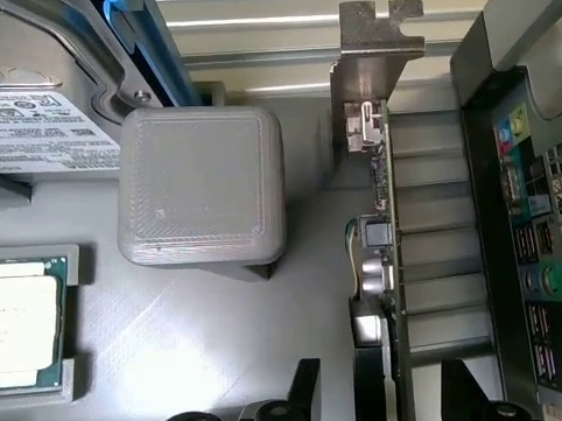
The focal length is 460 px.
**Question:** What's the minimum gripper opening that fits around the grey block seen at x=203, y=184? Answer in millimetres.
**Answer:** Approximately 28 mm.

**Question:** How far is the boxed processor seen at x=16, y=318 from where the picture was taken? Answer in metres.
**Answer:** Approximately 0.186 m.

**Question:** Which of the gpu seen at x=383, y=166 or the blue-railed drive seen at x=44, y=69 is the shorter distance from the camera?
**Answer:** The blue-railed drive.

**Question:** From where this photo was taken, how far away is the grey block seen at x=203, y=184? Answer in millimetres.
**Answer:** Approximately 79 mm.

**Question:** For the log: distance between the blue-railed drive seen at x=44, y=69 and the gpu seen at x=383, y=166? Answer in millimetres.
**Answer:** Approximately 93 mm.

